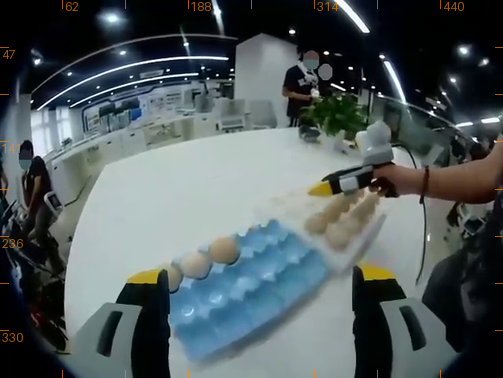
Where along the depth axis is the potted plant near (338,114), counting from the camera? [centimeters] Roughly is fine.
72 cm

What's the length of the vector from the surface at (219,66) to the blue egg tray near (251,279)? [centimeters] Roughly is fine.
614 cm

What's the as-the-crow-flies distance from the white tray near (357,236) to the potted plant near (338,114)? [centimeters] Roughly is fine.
69 cm

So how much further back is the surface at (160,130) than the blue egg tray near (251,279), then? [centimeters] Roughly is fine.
200 cm

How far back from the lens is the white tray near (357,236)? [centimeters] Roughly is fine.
27 cm

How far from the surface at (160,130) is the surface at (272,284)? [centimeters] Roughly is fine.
276 cm

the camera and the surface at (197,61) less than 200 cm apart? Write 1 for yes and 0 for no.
0

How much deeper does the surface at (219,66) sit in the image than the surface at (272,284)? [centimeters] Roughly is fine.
418 cm

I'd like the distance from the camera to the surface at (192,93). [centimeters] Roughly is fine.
483 cm

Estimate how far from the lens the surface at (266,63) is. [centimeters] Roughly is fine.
257 cm

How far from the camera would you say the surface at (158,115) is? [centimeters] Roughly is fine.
231 cm

